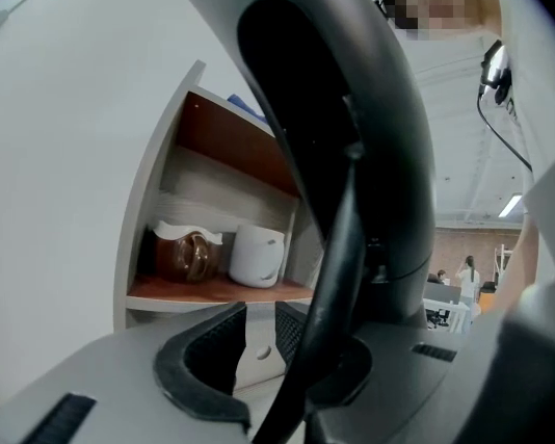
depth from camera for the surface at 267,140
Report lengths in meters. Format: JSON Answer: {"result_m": 0.20}
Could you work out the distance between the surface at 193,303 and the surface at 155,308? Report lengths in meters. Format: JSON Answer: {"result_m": 0.04}
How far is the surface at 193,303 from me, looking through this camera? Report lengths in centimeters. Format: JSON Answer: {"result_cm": 13}
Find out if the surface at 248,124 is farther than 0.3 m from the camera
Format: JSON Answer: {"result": false}
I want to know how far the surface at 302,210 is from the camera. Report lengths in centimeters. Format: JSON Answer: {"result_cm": 38}
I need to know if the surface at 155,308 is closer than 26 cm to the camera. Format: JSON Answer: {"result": true}
